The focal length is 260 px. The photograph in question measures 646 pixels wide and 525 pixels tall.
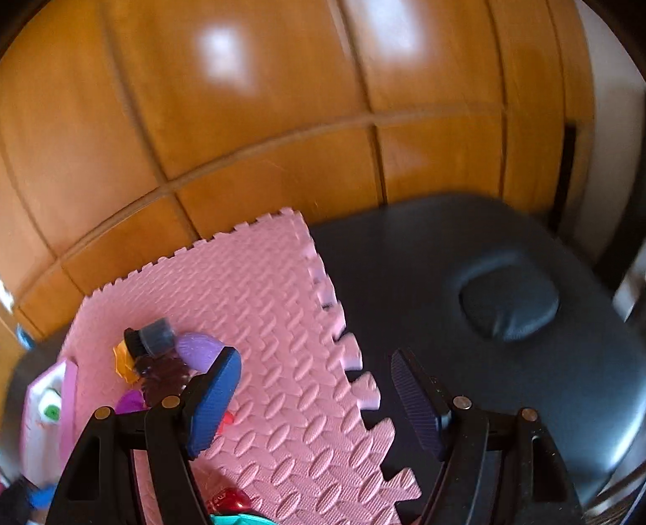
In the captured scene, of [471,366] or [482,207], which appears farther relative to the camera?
[482,207]

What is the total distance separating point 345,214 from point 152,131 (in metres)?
0.411

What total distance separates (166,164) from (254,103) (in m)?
0.187

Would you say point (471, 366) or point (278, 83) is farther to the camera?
point (278, 83)

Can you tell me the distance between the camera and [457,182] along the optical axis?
526 mm

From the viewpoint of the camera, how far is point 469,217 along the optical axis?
390 mm

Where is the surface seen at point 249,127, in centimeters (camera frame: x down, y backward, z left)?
(-23.0, -37.9, 12.2)

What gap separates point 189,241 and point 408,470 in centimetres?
51.3

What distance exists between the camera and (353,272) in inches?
12.72

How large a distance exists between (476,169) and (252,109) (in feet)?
1.680

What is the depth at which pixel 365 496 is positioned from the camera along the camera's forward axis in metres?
0.126

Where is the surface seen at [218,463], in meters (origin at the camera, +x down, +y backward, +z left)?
(0.175, -0.161, 0.092)

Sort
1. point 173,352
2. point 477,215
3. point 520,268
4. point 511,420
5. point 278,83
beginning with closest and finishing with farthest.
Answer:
1. point 511,420
2. point 173,352
3. point 520,268
4. point 278,83
5. point 477,215

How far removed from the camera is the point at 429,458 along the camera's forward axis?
0.140m

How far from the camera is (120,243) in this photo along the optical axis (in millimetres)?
419

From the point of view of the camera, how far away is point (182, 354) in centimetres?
23.2

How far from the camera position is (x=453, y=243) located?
348 mm

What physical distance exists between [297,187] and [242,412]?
1.267 feet

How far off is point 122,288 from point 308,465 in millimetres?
496

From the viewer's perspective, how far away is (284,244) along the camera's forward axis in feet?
1.284

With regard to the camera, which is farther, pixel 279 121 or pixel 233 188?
pixel 233 188

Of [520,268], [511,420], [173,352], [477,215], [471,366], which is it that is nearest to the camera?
[511,420]

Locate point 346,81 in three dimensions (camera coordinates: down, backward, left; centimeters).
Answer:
(-31.7, -36.6, -4.3)
